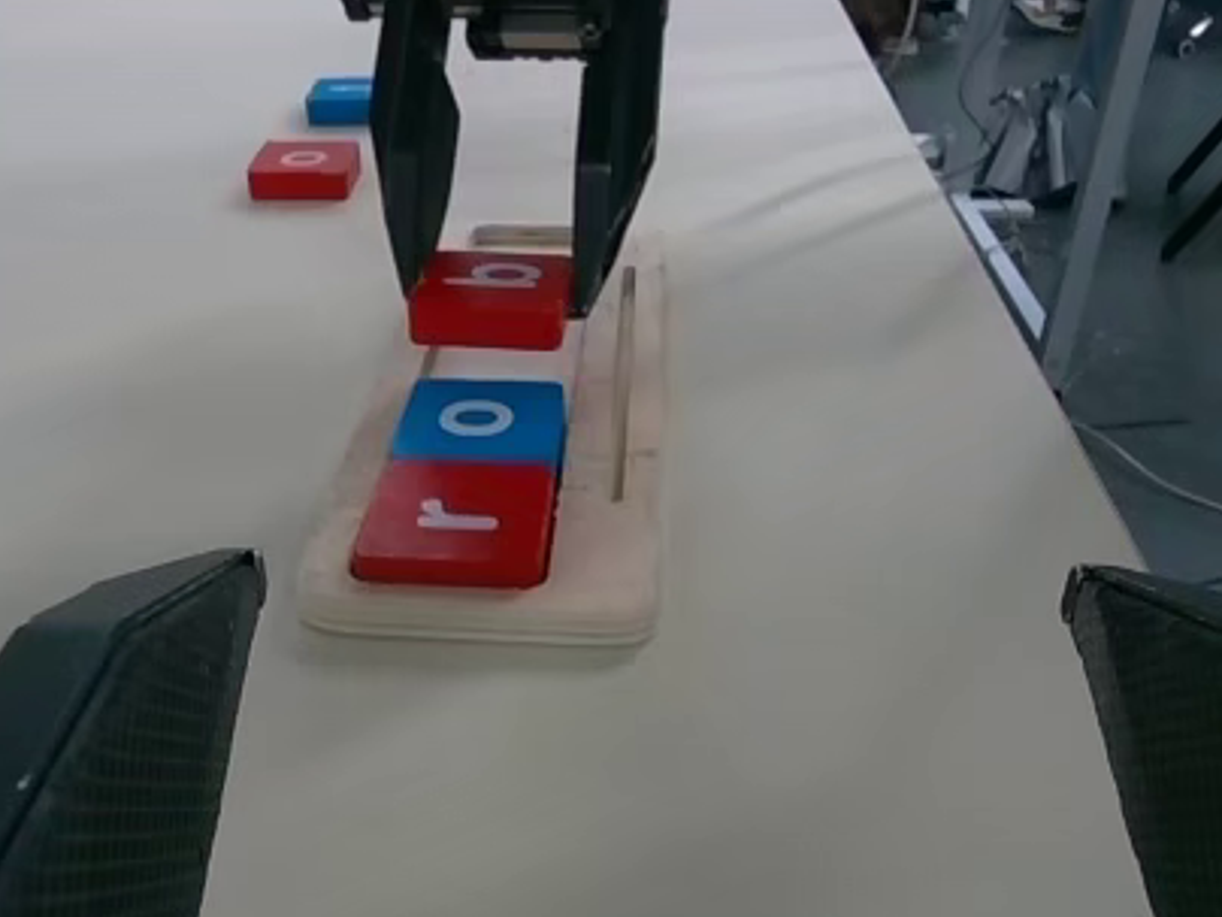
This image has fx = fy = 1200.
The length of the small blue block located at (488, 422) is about 2.9cm.
